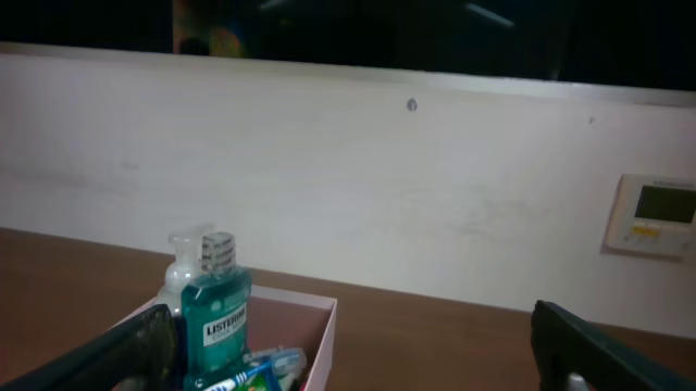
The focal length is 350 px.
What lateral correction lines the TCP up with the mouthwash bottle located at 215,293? About 126 millimeters left, I think.
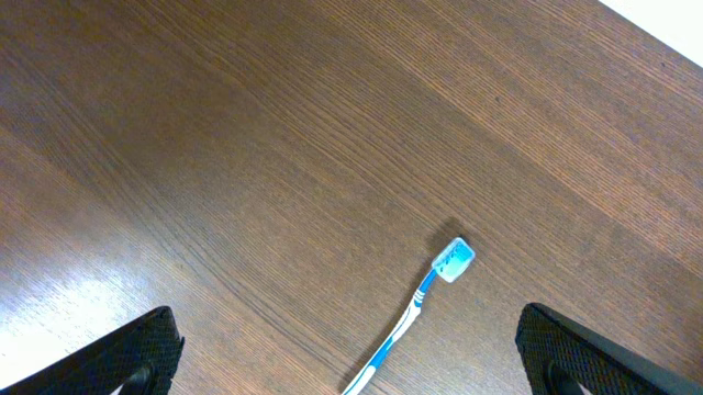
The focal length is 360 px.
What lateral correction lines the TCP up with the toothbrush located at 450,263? About 87 millimeters right, I think.
